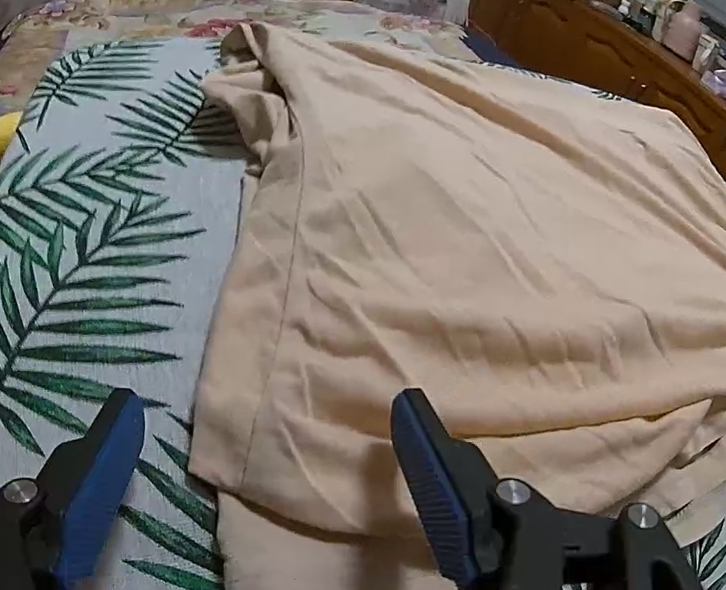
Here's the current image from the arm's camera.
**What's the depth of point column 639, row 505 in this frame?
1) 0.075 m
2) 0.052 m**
1

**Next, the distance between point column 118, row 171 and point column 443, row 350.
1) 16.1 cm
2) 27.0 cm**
1

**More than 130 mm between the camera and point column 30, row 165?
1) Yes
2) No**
1

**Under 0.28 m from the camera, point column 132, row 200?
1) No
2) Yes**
2

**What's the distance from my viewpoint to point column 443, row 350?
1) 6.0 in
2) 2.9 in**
1

